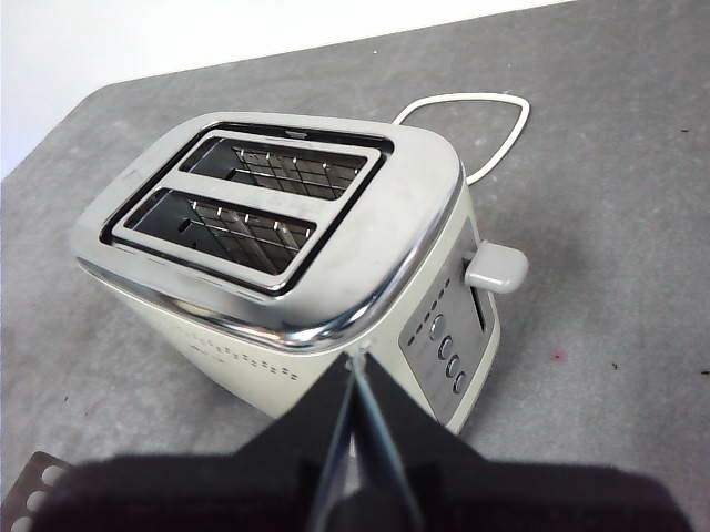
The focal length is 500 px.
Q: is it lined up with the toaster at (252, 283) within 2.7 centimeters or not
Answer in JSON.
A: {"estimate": false}
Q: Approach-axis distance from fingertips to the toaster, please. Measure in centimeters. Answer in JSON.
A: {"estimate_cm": 10.8}
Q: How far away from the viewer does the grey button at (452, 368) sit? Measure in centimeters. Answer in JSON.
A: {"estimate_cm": 29.0}
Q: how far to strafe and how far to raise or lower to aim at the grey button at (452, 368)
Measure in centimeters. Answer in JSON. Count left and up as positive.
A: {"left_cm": -5.2, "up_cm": -8.9}
